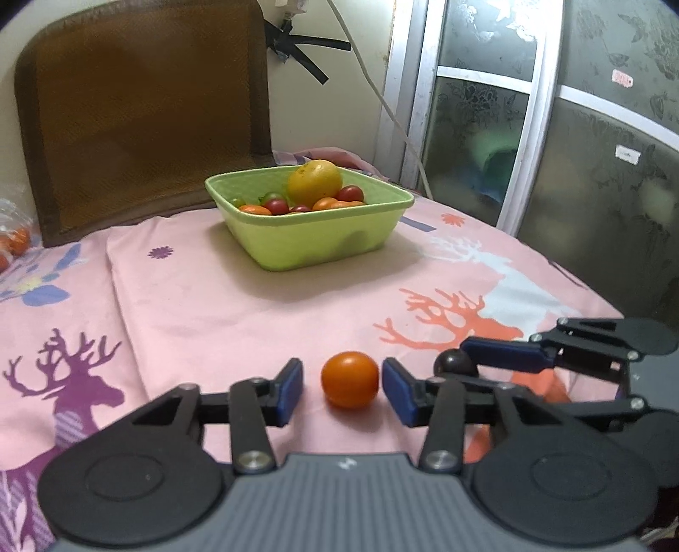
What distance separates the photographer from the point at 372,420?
148 millimetres

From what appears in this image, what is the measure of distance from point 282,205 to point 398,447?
0.811 feet

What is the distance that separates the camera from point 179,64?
11.74 inches

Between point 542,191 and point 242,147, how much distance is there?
1.554ft

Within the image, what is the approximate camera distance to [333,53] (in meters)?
0.448

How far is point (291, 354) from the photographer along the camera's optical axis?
177 millimetres

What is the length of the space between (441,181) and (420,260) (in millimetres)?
396

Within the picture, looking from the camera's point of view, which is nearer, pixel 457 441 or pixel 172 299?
pixel 457 441

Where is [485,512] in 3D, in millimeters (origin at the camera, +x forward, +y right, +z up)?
(44, 26, -41)

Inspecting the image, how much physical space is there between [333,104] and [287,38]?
0.161m

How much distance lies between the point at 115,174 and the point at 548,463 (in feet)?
1.608

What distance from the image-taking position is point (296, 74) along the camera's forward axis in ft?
1.420

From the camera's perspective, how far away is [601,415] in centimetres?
9.3

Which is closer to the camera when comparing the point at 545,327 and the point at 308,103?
the point at 545,327

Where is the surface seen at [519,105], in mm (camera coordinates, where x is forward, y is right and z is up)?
(410, 293, 316)

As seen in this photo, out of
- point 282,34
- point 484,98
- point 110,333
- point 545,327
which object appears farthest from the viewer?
point 484,98

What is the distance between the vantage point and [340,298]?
0.226 metres

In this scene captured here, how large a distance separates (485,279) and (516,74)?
1.343 feet

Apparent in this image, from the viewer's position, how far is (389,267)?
27.2 centimetres

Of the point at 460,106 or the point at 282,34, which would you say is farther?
the point at 460,106

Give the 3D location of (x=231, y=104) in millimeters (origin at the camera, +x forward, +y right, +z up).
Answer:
(382, -168, 274)

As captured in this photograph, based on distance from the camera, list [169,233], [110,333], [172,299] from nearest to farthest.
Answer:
[110,333] → [172,299] → [169,233]

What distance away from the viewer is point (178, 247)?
26.9 cm
